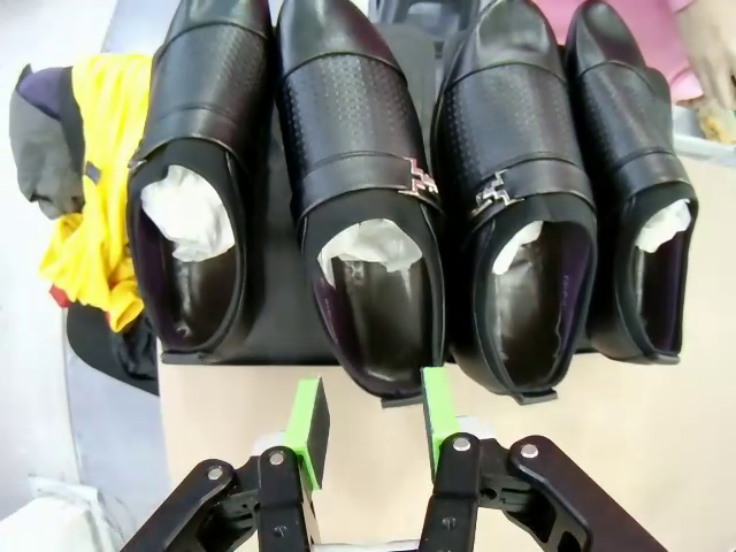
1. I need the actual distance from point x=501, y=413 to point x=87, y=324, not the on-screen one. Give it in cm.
90.0 centimetres
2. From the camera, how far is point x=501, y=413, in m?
0.377 metres
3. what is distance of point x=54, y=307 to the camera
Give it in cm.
126.7 centimetres
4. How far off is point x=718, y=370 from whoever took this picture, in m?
0.389 metres
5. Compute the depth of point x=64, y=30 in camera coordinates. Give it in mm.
1311 millimetres
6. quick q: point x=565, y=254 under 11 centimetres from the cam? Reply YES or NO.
NO
